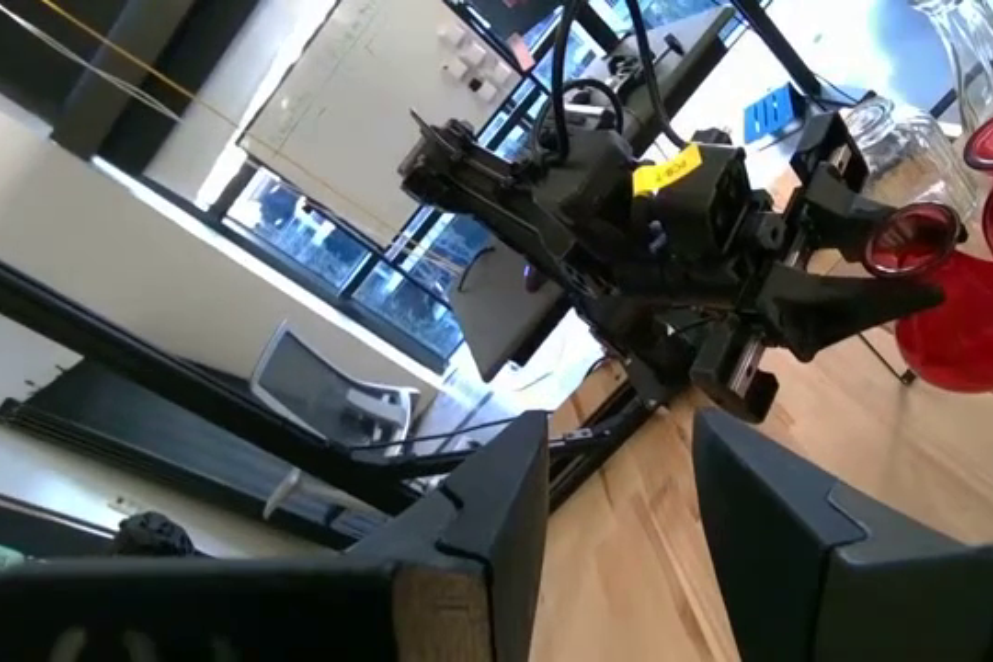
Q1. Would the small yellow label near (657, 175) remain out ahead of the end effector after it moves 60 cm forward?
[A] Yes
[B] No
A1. B

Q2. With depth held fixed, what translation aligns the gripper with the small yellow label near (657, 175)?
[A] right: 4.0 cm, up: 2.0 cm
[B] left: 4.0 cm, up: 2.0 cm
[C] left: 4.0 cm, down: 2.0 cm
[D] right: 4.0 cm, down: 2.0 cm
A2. A

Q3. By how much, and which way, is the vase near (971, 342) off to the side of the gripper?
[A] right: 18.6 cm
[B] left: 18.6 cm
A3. A

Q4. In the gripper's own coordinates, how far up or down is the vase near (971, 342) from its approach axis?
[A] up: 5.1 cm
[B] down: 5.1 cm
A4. B

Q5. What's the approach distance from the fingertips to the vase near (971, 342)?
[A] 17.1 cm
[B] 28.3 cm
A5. A

